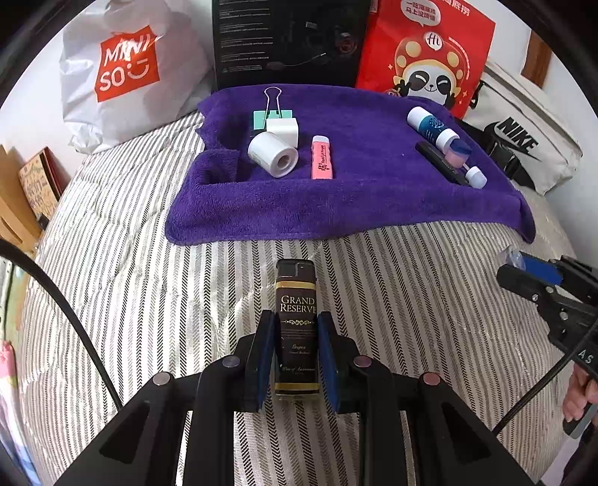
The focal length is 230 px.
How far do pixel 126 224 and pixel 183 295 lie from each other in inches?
3.74

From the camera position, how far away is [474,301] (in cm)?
13.7

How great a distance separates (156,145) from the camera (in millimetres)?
217

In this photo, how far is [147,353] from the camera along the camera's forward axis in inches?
4.30

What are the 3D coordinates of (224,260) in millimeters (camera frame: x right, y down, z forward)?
(-46, 1, 145)

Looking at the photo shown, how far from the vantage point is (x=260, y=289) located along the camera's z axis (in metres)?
0.136

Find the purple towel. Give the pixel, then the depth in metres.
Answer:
[358,194], 0.135 metres

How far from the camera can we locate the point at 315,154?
7.10 inches

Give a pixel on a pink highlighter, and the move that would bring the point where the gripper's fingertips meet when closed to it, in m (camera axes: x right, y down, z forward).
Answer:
(321, 157), offset (0.022, -0.120, 0.048)

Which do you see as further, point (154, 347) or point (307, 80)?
point (307, 80)

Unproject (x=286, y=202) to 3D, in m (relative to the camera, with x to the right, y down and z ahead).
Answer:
(-0.005, -0.034, 0.133)

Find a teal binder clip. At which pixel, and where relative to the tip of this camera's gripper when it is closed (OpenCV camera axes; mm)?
(259,120), offset (-37, -181, 77)

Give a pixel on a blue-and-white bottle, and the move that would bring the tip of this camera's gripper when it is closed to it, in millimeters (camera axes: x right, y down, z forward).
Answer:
(429, 125), offset (176, -210, 93)

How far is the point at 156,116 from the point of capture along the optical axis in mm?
218

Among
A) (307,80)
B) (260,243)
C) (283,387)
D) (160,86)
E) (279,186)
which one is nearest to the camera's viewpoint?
(283,387)

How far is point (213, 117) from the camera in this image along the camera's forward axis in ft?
0.586

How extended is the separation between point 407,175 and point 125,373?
0.282 m

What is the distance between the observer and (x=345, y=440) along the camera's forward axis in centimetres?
9.2

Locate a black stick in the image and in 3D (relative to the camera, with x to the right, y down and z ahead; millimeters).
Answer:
(440, 162), at (164, -108, 203)

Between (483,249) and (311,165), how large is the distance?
177 mm

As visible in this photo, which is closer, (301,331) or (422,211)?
(301,331)

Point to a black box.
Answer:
(287, 41)

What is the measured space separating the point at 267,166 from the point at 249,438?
0.590ft
